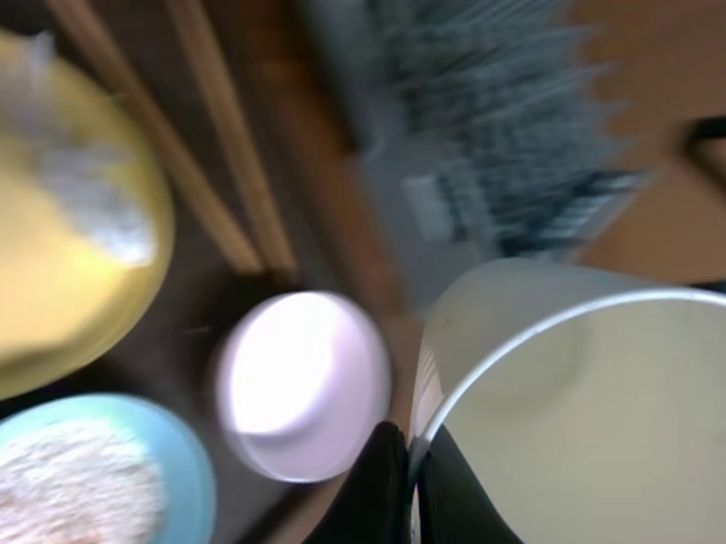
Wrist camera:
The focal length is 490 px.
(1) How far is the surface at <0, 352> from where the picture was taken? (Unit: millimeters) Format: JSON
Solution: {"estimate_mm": 255}
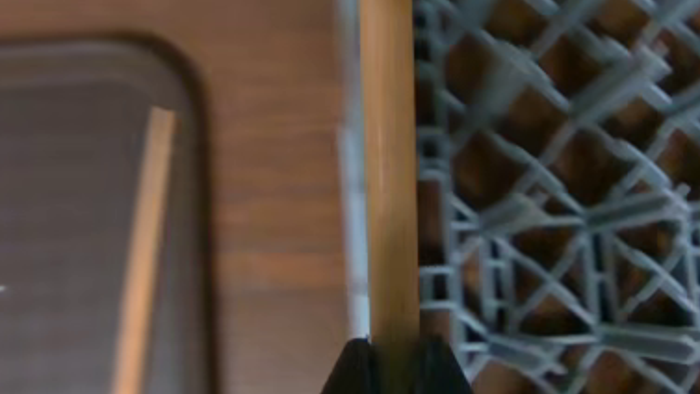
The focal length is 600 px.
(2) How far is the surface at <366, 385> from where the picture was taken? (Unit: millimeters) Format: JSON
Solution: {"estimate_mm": 77}
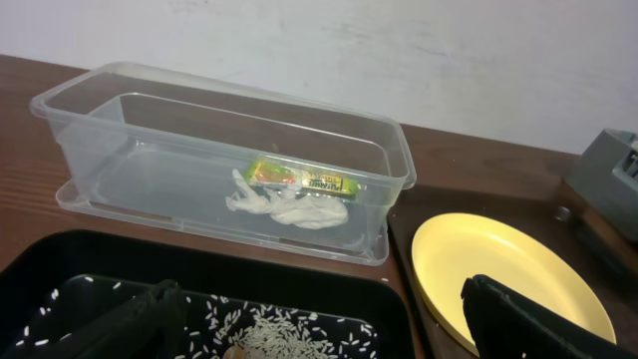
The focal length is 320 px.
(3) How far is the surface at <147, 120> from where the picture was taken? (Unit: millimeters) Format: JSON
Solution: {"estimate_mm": 377}
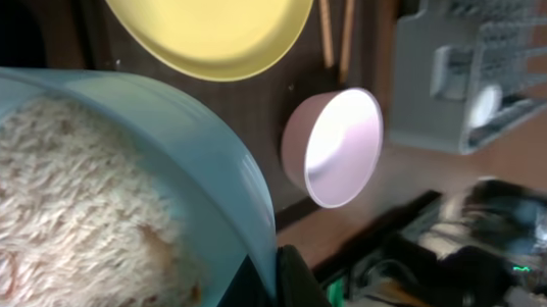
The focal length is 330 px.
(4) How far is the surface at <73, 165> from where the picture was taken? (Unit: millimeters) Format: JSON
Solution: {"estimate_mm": 114}
